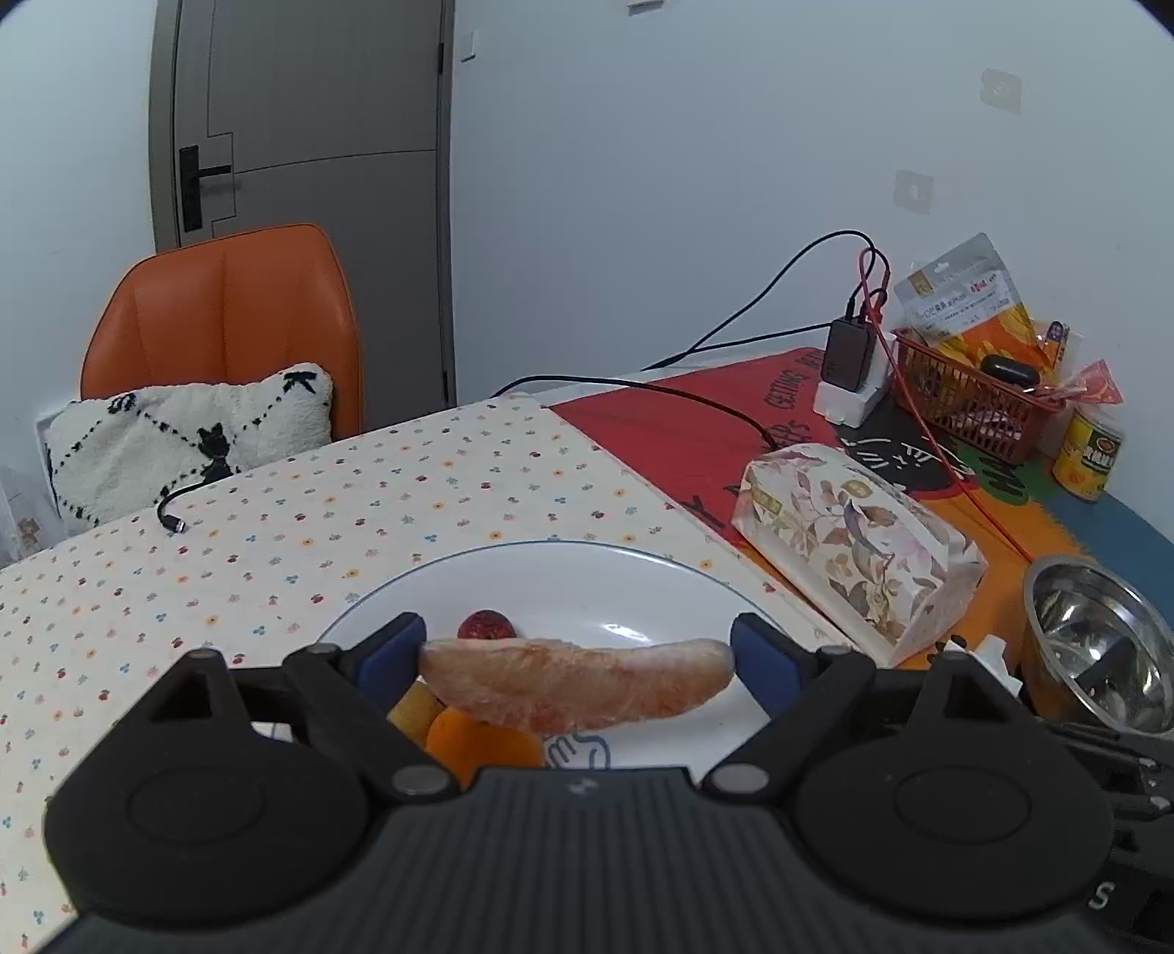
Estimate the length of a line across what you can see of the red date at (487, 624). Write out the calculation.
Real size ≈ 2.2 cm
Endpoints: (461, 624), (511, 624)
Size in the image = 511 - 461 = 50 px
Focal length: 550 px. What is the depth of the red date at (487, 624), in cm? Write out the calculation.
Distance from the camera = focal length × real size / size in the image = 550 × 2.2 / 50 = 24.2 cm
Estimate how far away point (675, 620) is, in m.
0.239
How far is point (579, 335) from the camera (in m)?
1.218
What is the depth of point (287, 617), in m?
0.258
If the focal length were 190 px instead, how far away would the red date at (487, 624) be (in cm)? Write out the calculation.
Distance from the camera = focal length × real size / size in the image = 190 × 2.2 / 50 = 8.4 cm
